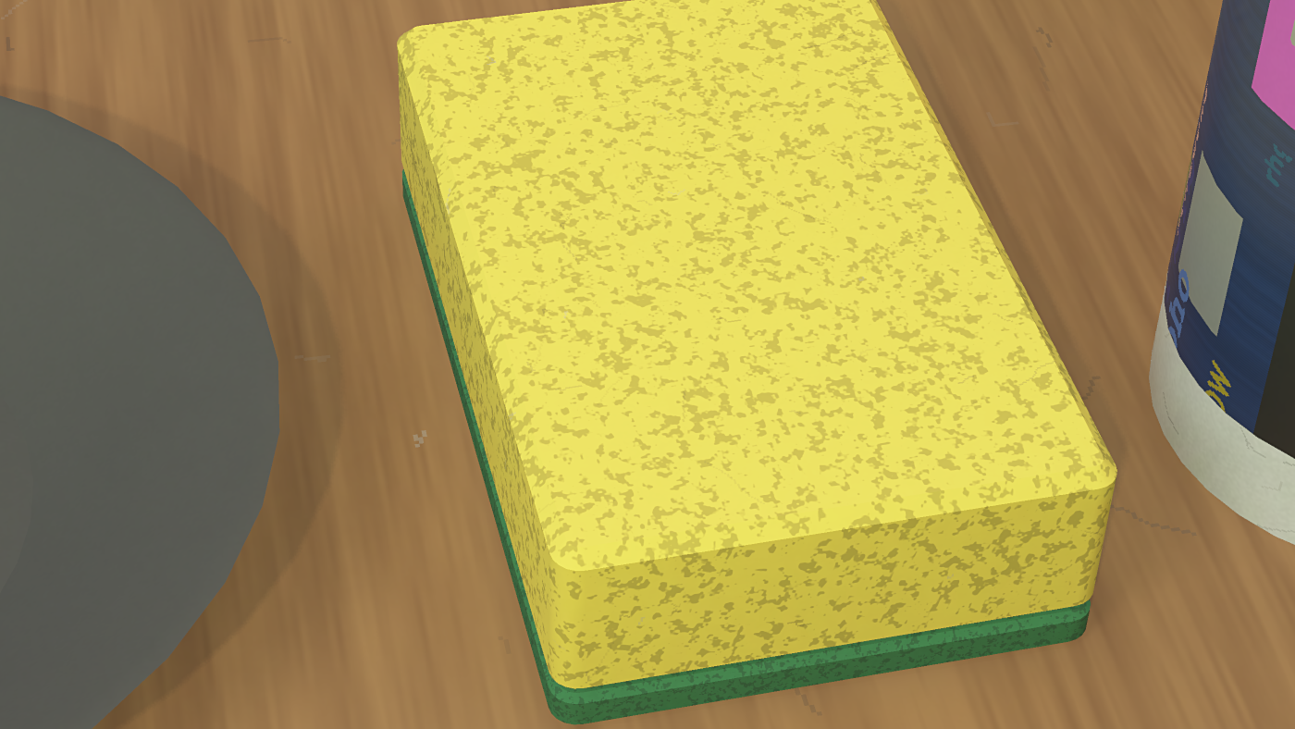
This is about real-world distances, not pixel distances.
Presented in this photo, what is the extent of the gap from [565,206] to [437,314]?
0.122ft

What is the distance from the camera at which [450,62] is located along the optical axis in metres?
0.411

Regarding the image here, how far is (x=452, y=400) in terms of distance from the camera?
0.405 meters

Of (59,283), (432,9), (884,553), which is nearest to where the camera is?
(884,553)

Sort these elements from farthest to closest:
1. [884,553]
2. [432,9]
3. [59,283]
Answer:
[432,9] > [59,283] > [884,553]

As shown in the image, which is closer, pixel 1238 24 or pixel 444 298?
pixel 1238 24

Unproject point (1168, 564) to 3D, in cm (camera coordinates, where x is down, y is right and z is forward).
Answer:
(2.7, 7.1, 38.5)

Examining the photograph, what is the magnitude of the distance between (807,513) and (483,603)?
5.3 centimetres

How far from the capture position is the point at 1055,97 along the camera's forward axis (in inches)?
18.16

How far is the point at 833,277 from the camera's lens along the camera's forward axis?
1.242 feet

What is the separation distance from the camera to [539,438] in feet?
1.162

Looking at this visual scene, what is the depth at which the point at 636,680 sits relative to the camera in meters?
0.359

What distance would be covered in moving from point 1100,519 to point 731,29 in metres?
0.103

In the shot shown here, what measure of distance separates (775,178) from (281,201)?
0.086 metres

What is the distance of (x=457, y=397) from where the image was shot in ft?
1.329

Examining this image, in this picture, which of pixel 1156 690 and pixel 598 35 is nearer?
pixel 1156 690

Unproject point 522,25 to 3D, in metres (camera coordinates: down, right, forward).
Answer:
(-0.050, -0.019, 0.418)

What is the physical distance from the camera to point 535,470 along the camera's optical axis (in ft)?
1.153

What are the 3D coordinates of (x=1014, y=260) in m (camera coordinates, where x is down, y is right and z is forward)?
(-0.016, 0.056, 0.431)

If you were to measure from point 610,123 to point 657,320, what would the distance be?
4.2 centimetres

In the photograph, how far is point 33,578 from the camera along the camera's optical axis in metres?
0.369

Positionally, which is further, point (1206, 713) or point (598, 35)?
point (598, 35)
